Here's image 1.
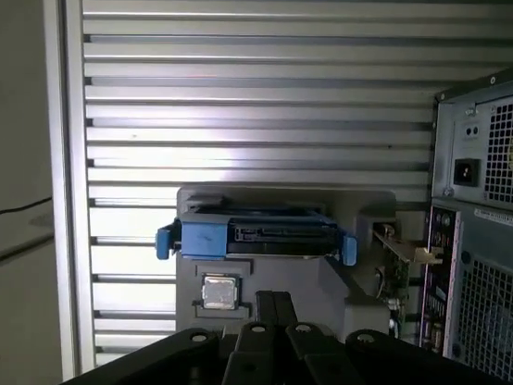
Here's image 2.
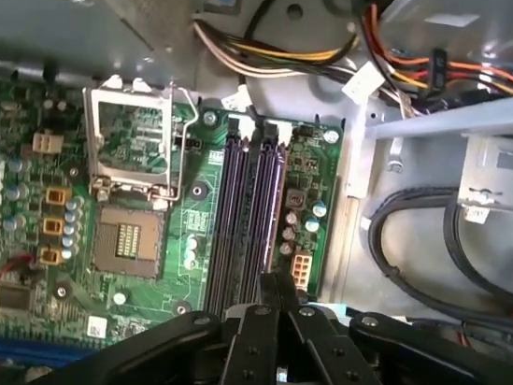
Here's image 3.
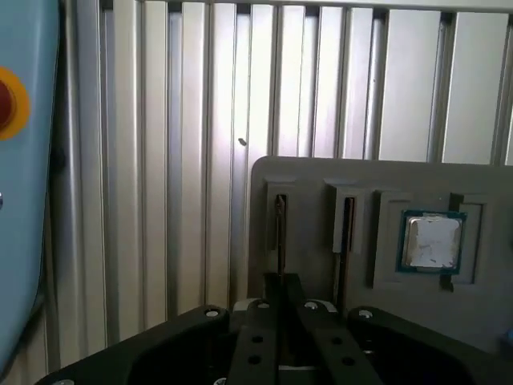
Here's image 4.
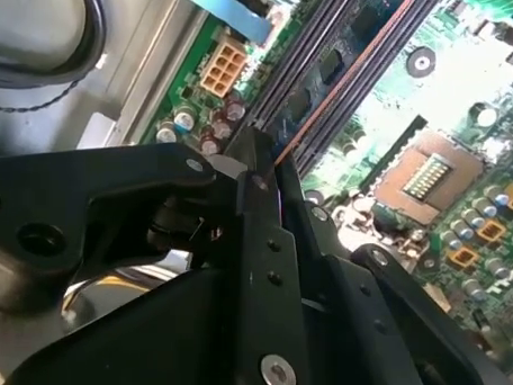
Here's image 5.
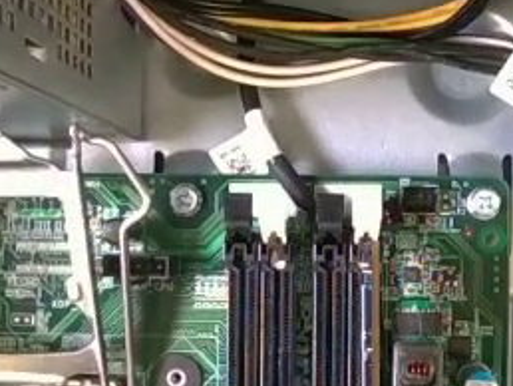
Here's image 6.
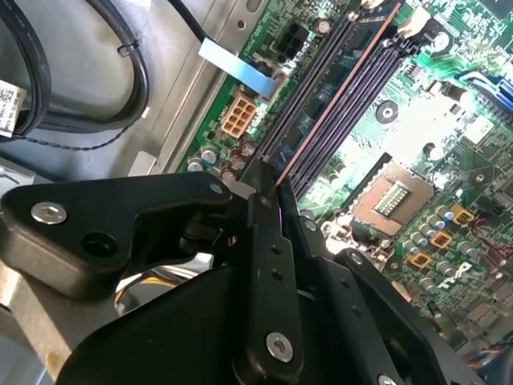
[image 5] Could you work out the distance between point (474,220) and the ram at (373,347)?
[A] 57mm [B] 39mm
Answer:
B
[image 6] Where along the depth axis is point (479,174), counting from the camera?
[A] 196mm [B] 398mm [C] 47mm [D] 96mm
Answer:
A
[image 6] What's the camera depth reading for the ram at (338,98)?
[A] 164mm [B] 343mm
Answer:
A
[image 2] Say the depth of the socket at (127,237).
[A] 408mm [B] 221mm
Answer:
B
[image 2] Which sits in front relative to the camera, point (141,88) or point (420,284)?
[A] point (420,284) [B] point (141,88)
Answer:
B
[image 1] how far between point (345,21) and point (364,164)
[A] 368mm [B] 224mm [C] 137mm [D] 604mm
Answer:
C
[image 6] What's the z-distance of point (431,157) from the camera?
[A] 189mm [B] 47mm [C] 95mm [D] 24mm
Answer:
A
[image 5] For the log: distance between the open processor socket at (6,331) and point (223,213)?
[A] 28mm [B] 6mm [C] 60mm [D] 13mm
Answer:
C
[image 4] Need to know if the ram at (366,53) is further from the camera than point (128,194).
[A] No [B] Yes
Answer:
B
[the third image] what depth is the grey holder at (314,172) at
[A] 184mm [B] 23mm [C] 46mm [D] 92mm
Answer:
A
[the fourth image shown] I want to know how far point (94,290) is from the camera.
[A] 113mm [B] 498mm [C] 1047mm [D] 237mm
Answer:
D
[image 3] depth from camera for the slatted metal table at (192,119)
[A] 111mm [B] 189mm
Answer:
B
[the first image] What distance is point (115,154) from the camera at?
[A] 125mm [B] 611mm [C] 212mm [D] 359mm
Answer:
D
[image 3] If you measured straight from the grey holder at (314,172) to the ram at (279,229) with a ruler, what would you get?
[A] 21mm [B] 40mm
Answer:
B
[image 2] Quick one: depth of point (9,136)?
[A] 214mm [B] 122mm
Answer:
A
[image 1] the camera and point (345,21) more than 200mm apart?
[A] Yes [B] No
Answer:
A
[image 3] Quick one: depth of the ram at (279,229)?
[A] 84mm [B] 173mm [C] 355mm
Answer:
B
